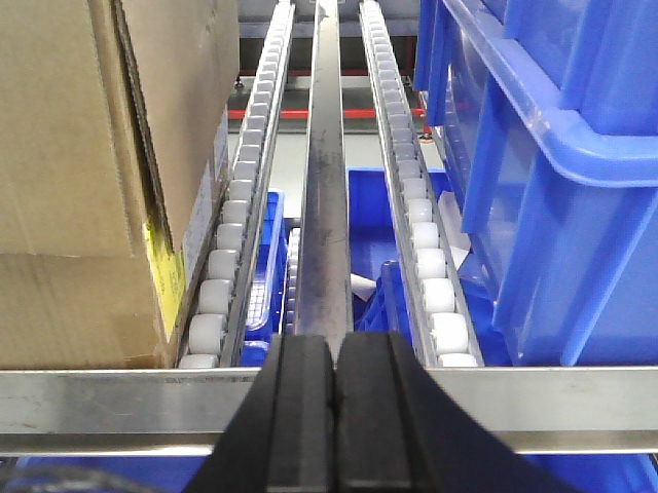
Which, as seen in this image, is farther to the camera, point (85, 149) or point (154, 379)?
point (154, 379)

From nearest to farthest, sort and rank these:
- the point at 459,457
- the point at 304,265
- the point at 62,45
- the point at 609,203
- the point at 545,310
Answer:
the point at 459,457
the point at 62,45
the point at 609,203
the point at 545,310
the point at 304,265

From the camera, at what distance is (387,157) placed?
56.2 cm

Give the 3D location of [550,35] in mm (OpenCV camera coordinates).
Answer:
(118, -103, 271)

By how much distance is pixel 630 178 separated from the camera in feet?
0.70

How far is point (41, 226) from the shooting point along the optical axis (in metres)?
0.24

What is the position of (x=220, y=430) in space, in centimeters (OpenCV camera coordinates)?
(-6.7, 12.6, 31.8)

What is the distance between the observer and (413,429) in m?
0.07

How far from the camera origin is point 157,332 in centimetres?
30.3

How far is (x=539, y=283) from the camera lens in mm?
294

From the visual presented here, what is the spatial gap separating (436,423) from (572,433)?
0.892 ft

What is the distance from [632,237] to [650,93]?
2.64 inches

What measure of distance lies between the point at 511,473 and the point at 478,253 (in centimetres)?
36.8

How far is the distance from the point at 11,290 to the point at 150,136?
125mm

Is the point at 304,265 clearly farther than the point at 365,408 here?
Yes

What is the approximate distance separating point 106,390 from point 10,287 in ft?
0.28

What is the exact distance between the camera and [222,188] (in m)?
0.50

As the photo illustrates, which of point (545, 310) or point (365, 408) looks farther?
point (545, 310)

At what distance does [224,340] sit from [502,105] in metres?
0.26

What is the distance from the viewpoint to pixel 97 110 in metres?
0.21

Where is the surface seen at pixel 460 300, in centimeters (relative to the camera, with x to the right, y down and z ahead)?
(10.1, 5.5, 39.0)

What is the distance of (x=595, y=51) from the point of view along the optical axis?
22.3 cm

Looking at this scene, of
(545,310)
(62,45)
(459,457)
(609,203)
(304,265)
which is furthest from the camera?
(304,265)
